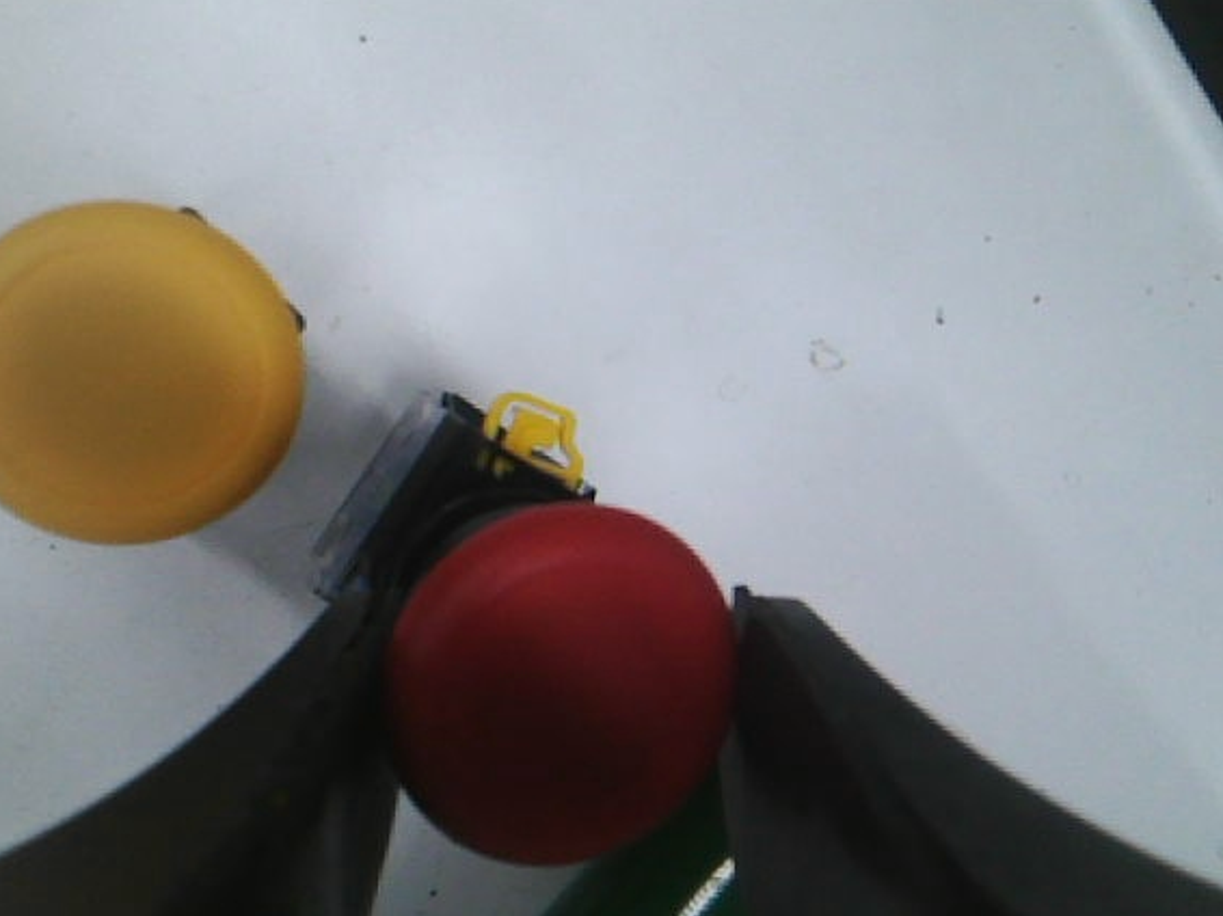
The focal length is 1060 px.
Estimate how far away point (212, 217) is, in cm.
19.2
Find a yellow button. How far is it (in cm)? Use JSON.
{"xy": [117, 351], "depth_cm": 11.8}
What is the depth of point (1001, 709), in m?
0.26
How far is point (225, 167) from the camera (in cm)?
19.2
